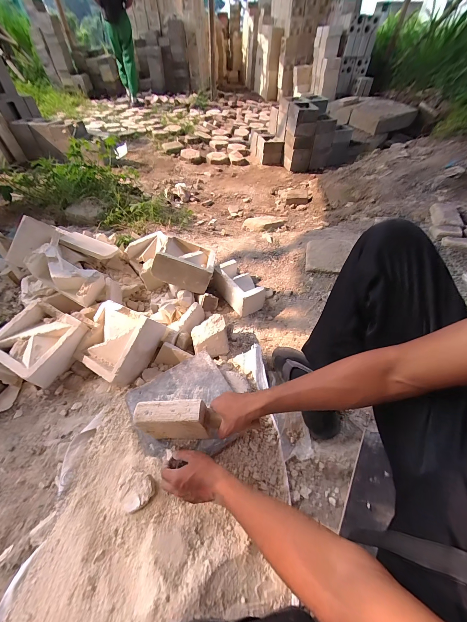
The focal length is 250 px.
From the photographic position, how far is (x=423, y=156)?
184.3cm

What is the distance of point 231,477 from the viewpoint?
17.32 inches

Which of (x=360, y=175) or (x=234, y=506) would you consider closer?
(x=234, y=506)

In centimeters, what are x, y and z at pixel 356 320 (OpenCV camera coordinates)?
(23.7, 1.9, 48.8)

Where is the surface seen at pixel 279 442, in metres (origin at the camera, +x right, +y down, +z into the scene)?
(0.112, 0.322, 0.620)

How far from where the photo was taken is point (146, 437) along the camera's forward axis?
0.593 metres

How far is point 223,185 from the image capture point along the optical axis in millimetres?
2240

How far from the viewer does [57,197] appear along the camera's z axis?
1.397 metres

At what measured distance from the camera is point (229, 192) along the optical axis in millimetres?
2136

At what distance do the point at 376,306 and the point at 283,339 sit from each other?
1.376 feet

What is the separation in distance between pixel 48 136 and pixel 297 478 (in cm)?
282.7

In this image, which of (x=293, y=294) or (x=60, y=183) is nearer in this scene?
(x=293, y=294)

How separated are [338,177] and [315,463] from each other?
192.9 centimetres

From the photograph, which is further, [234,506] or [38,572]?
[38,572]

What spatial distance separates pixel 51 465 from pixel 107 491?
0.582 feet

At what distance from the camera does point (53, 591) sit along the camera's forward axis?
1.498ft

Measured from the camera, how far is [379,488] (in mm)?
464

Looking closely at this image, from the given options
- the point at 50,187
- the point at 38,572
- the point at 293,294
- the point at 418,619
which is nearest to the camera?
the point at 418,619

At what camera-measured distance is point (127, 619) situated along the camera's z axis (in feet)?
1.354

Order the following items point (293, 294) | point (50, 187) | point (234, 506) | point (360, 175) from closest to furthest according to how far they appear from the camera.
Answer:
point (234, 506), point (293, 294), point (50, 187), point (360, 175)

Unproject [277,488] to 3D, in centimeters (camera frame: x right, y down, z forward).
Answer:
(9.8, 39.4, 56.2)

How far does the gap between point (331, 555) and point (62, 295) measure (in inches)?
37.44

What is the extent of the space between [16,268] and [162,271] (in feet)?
1.879
